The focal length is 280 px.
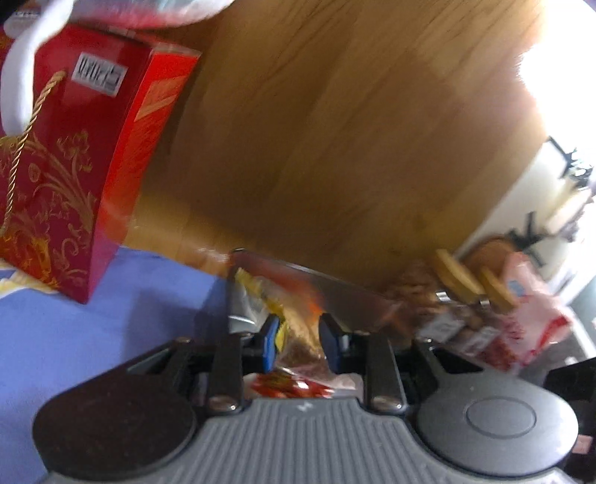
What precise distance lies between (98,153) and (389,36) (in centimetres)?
24.3

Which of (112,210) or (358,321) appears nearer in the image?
(112,210)

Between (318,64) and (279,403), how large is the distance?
0.803ft

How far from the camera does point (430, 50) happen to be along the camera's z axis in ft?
0.609

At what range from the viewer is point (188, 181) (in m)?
0.254

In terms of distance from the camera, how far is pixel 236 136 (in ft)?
0.769

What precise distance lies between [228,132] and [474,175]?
284 millimetres

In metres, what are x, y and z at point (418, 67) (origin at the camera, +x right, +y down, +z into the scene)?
(0.106, -0.176, 0.198)

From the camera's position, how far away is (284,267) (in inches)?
8.99

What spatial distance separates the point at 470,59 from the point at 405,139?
0.393 ft

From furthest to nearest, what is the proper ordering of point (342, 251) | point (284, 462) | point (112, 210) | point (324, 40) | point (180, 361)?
1. point (342, 251)
2. point (324, 40)
3. point (112, 210)
4. point (180, 361)
5. point (284, 462)

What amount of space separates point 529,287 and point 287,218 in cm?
40.5

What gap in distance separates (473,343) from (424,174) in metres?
0.259

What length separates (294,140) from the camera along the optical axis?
24.4cm

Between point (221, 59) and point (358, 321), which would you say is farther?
point (358, 321)

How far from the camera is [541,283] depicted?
353 mm

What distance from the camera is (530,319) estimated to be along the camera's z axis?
0.348m

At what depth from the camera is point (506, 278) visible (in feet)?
1.221

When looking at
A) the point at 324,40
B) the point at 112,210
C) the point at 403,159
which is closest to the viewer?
the point at 112,210

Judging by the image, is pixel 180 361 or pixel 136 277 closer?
pixel 180 361

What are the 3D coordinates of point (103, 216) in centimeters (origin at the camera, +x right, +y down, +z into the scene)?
(-13.2, -2.5, 14.3)

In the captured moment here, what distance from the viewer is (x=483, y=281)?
34.0 centimetres

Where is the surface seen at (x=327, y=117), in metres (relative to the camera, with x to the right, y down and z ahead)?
(0.021, -0.127, 0.231)
